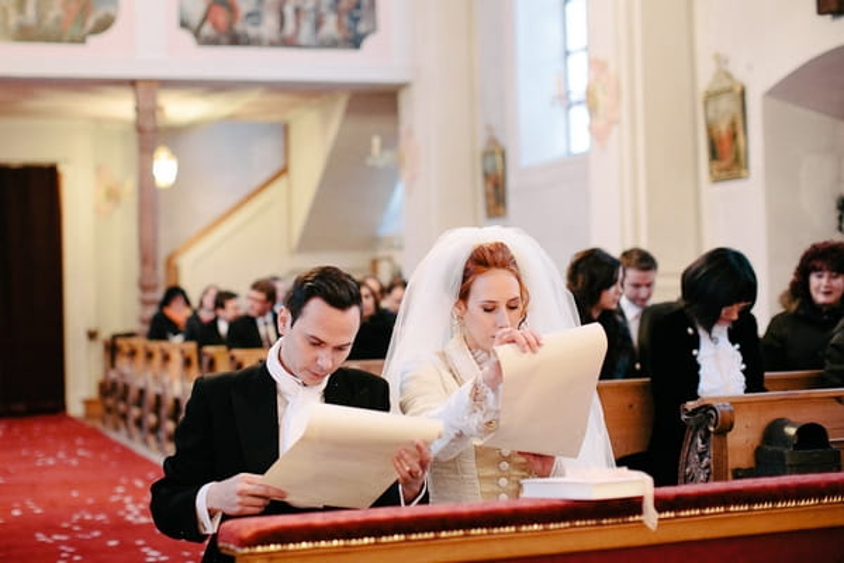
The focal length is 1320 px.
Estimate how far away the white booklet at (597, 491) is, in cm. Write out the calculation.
Endpoints: (521, 482), (658, 515)
Physical span ≈ 30.3 cm
Span in the image = sqrt((658 - 521)^2 + (515 - 482)^2) = 141 px
Depth = focal length * physical span / span in the image = 1320 * 30.3 / 141 = 283.7 cm
